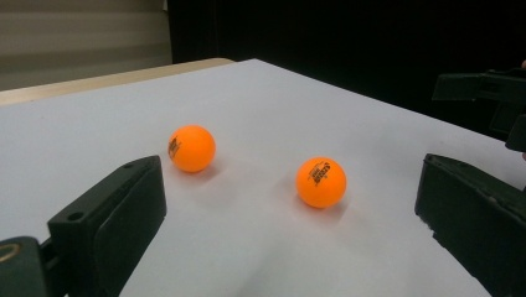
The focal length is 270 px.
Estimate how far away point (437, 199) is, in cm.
7.6
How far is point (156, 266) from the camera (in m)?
0.16
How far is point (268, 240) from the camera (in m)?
0.18
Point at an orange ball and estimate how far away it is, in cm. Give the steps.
Location: (190, 144)
Edges: (175, 132), (207, 164)
Apparent size = √((207 - 175)² + (164 - 132)²) = 45 px
True size ≈ 3.7 cm
Distance from the camera = focal length · true size / apparent size = 270 · 3.7 / 45 = 22.2 cm
